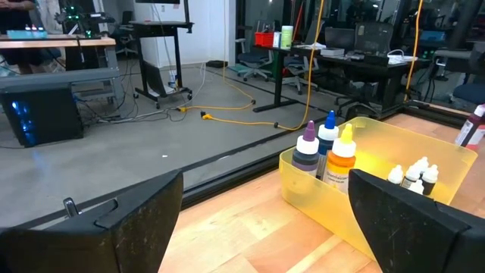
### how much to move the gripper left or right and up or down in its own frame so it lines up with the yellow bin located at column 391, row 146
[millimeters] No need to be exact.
right: 261, then down: 112

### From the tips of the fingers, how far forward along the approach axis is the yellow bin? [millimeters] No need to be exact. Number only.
325

